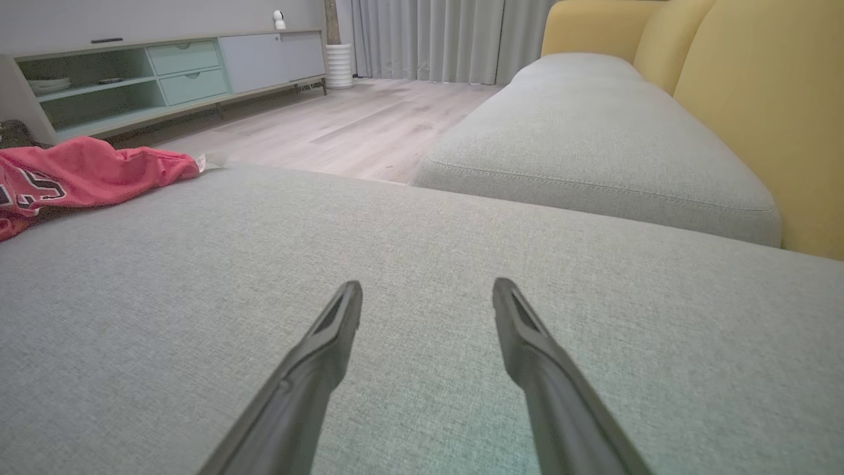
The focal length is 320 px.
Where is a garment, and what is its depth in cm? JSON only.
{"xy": [86, 172], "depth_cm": 32.0}
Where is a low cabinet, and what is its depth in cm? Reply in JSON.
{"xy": [165, 73], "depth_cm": 168.7}
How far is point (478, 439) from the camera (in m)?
0.132
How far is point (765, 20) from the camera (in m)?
0.630
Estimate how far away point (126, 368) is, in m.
0.163
